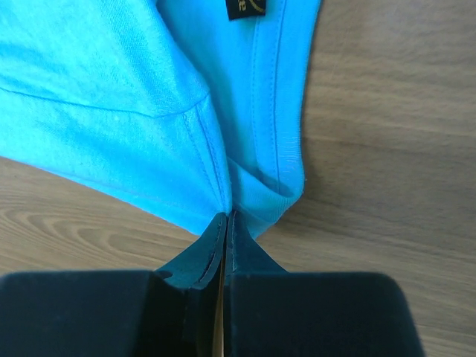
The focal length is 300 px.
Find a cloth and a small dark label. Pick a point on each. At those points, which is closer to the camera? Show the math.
Cloth: pixel (162, 104), depth ≈ 14.7 cm
Small dark label: pixel (236, 11), depth ≈ 11.5 cm
Depths: 11.5 < 14.7
Closer: small dark label
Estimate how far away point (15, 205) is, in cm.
20.6
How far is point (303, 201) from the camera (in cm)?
14.8
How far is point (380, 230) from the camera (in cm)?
14.4
